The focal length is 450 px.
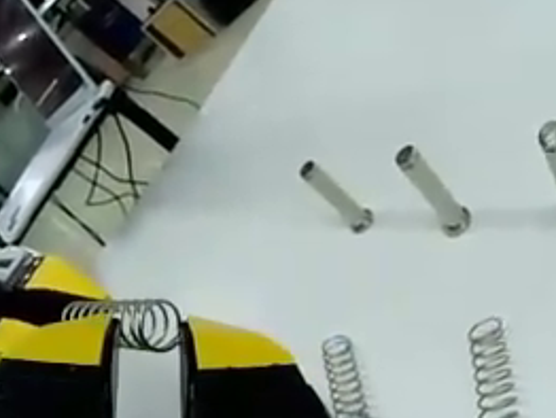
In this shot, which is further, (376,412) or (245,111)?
(245,111)

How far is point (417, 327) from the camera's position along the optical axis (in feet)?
0.692

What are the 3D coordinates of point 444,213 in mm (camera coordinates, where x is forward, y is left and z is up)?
(219, -85, -5)

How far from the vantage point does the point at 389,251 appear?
0.841 ft

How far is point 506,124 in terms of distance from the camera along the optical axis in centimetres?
23.7

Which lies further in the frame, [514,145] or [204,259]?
[204,259]

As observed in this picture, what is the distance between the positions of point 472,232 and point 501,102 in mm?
86

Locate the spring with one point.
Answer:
(126, 321)

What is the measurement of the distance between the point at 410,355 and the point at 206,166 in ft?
1.285

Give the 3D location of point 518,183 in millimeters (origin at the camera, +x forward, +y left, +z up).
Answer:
(211, -127, 7)

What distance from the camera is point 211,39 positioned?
15.758ft

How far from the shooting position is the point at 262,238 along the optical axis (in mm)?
360

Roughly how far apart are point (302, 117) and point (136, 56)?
5.154 meters

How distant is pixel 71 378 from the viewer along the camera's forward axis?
78 mm

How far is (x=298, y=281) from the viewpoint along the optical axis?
0.977 feet

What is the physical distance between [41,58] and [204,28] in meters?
4.550

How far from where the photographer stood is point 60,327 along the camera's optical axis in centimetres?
9.8

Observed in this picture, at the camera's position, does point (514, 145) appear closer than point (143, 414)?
Yes
